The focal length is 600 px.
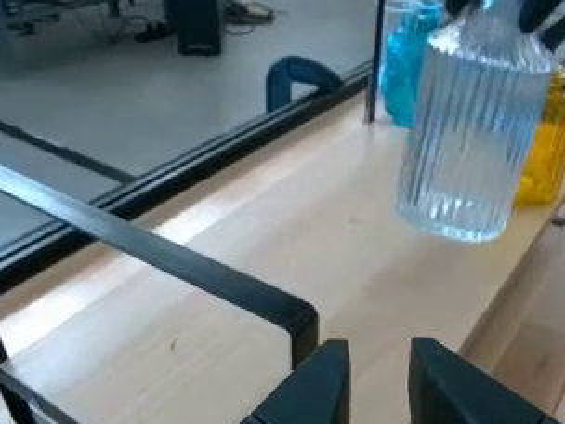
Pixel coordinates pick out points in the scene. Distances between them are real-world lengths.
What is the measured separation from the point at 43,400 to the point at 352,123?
0.482 m

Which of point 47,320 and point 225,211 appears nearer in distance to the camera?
point 47,320

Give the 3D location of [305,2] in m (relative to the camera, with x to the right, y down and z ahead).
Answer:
(0.197, -1.655, 4.940)

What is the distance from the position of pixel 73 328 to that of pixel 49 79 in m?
3.381

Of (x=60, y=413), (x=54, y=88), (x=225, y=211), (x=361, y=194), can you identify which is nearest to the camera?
(x=60, y=413)

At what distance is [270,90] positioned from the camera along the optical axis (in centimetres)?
77.5

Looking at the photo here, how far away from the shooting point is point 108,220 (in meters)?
0.180

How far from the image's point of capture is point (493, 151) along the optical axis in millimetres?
272

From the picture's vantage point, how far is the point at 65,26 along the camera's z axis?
426.6 cm

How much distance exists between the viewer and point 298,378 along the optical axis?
8.5 centimetres

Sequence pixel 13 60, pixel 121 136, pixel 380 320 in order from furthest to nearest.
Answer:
pixel 13 60, pixel 121 136, pixel 380 320

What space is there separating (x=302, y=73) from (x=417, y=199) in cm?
48.2

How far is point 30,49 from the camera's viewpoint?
3.859 m

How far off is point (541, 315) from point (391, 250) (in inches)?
4.72

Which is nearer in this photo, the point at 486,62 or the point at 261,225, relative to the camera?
the point at 486,62

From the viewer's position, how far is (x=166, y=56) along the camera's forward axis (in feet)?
12.373

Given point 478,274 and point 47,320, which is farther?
point 47,320

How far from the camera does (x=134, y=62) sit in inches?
144.63

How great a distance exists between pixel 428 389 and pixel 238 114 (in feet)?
9.838

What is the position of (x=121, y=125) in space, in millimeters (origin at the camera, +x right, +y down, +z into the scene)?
(-743, -397, 2919)

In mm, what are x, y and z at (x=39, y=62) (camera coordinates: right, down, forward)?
(-1389, -854, 3667)

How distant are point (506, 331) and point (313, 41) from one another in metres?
3.796

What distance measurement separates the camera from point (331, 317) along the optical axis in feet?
1.143
